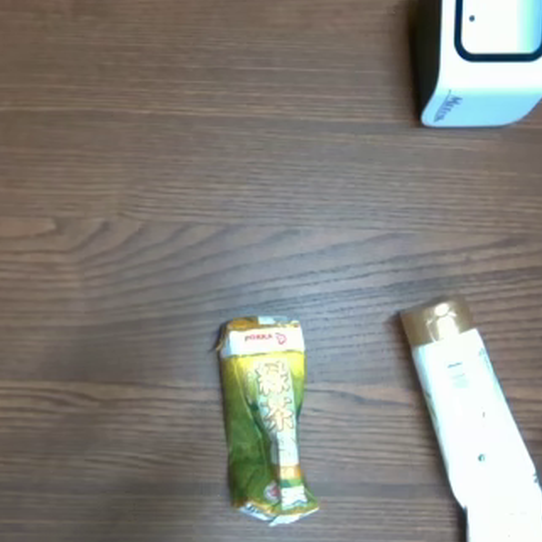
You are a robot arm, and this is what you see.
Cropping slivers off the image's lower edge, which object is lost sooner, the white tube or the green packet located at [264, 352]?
the white tube
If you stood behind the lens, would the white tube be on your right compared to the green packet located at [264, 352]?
yes
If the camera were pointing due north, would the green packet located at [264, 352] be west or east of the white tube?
west
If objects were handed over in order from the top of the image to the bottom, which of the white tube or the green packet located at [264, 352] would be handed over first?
the green packet
